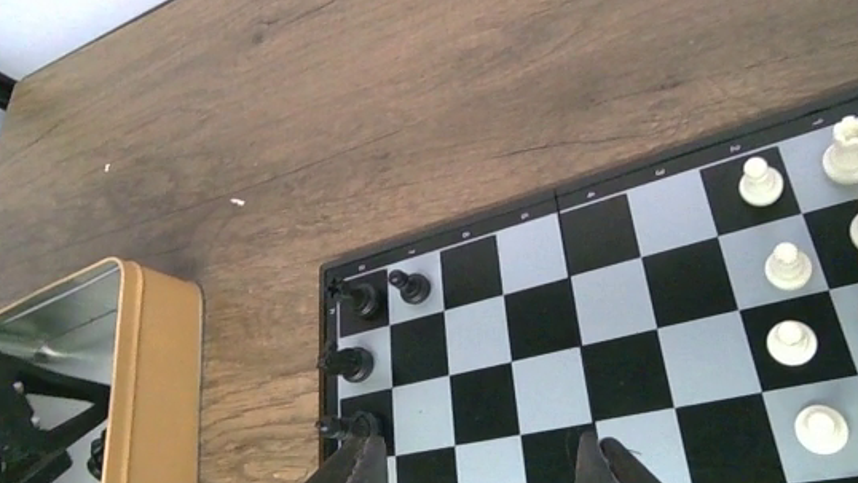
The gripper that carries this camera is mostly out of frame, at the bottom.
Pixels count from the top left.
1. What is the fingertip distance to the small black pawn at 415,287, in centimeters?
21.0 cm
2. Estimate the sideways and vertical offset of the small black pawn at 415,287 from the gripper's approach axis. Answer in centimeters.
left 3.1 cm; down 7.2 cm
